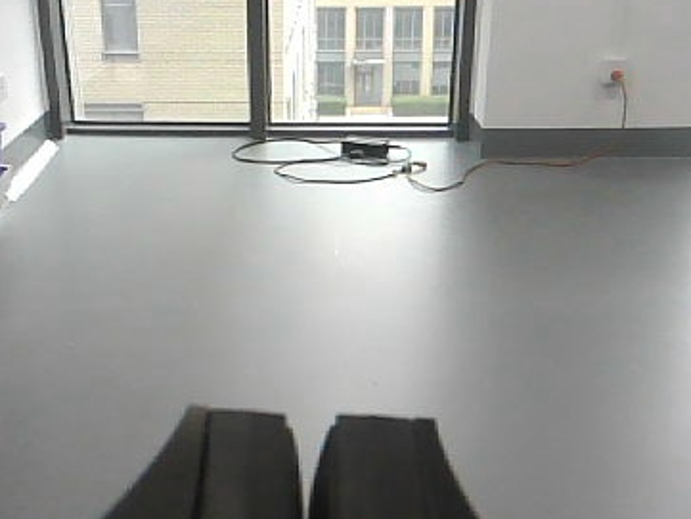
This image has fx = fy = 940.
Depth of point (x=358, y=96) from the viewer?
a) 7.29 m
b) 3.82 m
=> b) 3.82 m
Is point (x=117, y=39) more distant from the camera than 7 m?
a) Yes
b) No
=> b) No
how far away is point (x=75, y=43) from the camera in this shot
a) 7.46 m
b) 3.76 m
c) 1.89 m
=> b) 3.76 m
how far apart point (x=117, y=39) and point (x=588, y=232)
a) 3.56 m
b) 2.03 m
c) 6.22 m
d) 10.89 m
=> b) 2.03 m
